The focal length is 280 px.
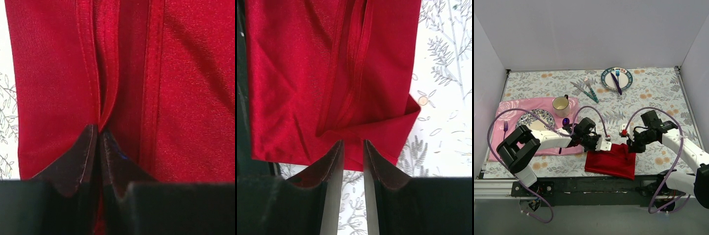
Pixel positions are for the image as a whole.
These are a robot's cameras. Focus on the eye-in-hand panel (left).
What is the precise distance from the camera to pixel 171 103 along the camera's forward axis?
0.140 meters

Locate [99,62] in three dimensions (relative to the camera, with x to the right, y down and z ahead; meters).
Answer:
(-0.009, -0.028, 0.139)

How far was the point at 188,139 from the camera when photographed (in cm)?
14.1

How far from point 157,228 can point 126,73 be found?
0.114 metres

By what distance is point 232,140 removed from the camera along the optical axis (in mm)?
138

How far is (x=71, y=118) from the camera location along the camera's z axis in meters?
0.149

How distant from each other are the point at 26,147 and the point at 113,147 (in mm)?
70

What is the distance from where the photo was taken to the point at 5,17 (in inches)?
5.90

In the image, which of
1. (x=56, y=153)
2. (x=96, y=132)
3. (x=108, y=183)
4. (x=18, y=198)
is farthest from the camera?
(x=56, y=153)

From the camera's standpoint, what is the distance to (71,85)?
145 mm

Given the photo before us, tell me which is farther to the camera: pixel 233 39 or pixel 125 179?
pixel 233 39

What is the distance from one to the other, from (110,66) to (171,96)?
3.4cm

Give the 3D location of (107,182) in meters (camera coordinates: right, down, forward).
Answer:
(-0.003, 0.018, 0.078)

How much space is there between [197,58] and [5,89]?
0.352 feet

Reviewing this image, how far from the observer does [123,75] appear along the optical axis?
5.48 inches

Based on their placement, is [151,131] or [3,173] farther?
[3,173]

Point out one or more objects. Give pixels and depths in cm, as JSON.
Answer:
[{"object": "napkin", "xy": [219, 54], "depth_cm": 13.4}]

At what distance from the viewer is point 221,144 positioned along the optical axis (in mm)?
139
